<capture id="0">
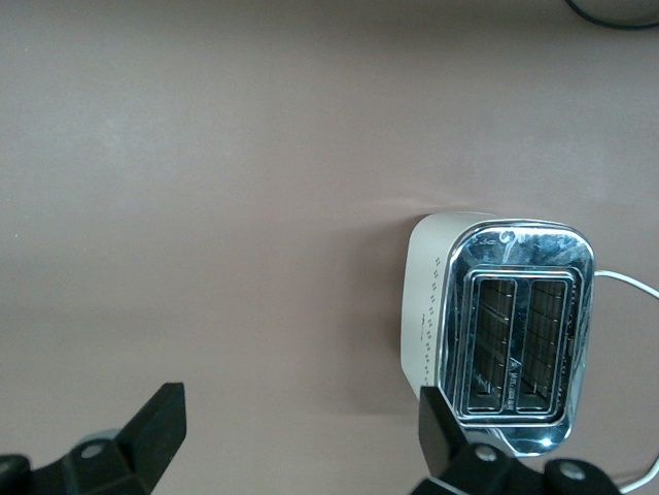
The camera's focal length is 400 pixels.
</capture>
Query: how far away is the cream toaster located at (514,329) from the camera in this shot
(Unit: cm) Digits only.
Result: 40.0
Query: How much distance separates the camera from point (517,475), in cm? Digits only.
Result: 10.0
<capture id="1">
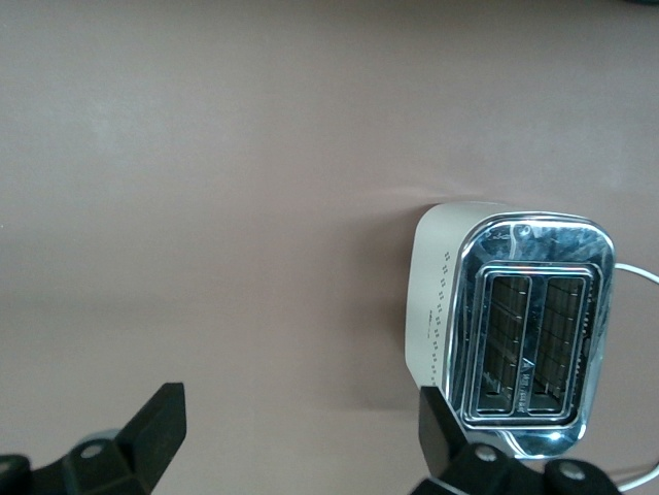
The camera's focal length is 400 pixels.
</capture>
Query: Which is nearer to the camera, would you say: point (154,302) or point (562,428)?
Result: point (562,428)
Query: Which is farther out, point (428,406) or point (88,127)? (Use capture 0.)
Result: point (88,127)
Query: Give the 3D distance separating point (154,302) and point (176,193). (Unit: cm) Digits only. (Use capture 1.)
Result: 14.9
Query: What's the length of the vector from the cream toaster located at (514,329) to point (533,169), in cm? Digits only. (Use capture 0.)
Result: 26.5
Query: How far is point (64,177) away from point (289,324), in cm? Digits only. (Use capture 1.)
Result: 34.0
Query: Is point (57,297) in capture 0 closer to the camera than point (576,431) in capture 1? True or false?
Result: False.
